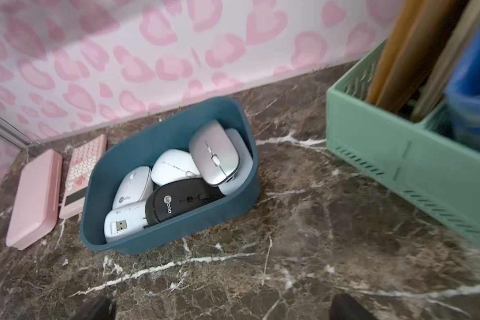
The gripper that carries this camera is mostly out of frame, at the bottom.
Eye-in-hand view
Robot self-check: advance 0.2 meters in gripper direction; still short of the box at (x=176, y=227)? (yes/no)
No
Determine the axial distance between the fingertips and the mint-green file rack at (x=407, y=171). I need it in meters. Just the number.
0.127
Sideways, where's the black mouse at (x=180, y=199) compared to the fingertips? I need it in meters.
left by 0.049
How much should the claw move across and up or down to aim at the mint-green file rack at (x=407, y=171)? I need it in meters.
right by 0.170, then up by 0.000
What is the forward (approach-axis) distance from the jaw tips to the black mouse at (x=180, y=199)? I need it in meters. Just the number.
0.179
What is the Euclidean distance from the gripper fingertips to the silver mouse at (x=214, y=153)? I need it in meters. Just the number.
0.216
Before grasping the box at (x=176, y=227), should you move the gripper right? (yes/no)
No
